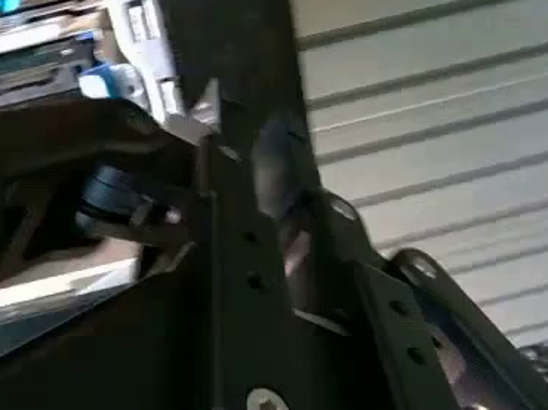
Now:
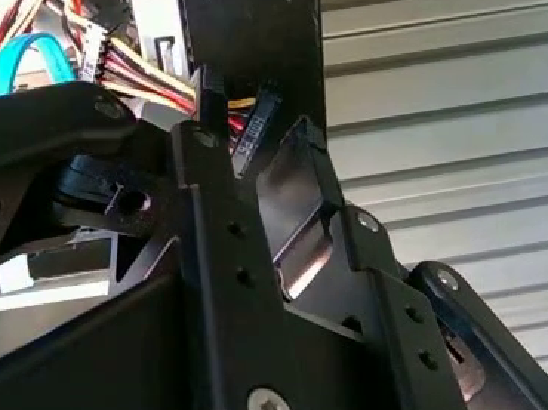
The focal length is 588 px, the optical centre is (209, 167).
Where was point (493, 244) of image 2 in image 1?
[491, 159]
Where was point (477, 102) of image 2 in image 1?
[458, 0]
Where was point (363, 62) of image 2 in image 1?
out of view
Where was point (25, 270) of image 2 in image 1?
out of view
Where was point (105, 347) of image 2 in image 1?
on the gripper
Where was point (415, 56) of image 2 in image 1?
out of view
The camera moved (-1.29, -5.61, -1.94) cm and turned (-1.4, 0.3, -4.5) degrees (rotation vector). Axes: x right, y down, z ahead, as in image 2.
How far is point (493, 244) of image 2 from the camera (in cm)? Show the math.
Same point in image 1: (491, 159)
Lens distortion: small
Without the rotation = (491, 159) rotated by (1.4, -0.3, 4.5) degrees = (488, 167)
Parallax in y = 167 - 244 = -77 px
Pixels from centre = 167 - 167 = 0 px
Depth = (focal length × move down - pixels from centre × move ahead) / parallax = (588 × (-5.61) - 0 × (-1.94)) / (-77) = (-3298.68 - 0) / (-77) = -3298.68 / (-77) = 42.8 cm
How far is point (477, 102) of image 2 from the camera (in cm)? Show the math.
Same point in image 1: (458, 0)
Lens distortion: small
Without the rotation = (458, 0) rotated by (1.4, -0.3, 4.5) degrees = (469, 5)
Parallax in y = 5 - 102 = -97 px
Pixels from centre = 5 - 167 = -162 px
Depth = (focal length × move down - pixels from centre × move ahead) / parallax = (588 × (-5.61) - (-162) × (-1.94)) / (-97) = (-3298.68 - 314.28) / (-97) = -3612.96 / (-97) = 37.2 cm
